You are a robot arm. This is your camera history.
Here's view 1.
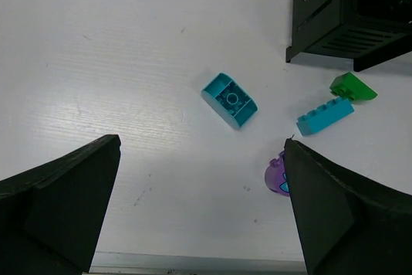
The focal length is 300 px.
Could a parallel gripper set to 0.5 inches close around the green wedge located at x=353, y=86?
no

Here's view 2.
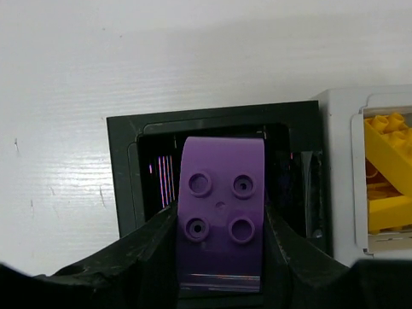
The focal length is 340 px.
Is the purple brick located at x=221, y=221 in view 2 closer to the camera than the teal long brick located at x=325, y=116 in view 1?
yes

